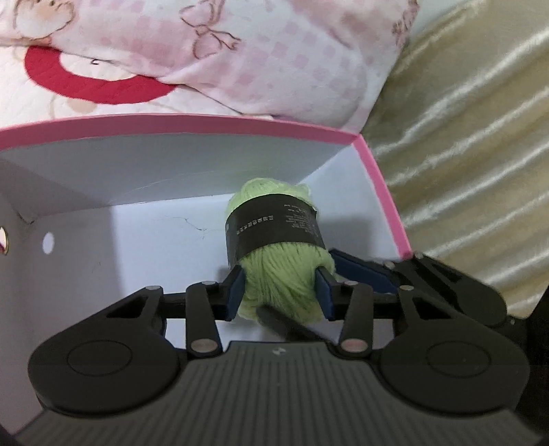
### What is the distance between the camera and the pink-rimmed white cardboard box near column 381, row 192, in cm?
19.8 centimeters

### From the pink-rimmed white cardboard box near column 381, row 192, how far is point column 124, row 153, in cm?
18.8 centimeters

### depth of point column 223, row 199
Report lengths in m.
0.234 meters

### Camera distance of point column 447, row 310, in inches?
2.6 inches

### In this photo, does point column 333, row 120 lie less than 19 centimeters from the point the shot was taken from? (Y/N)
N

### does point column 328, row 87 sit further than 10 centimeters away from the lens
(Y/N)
Y

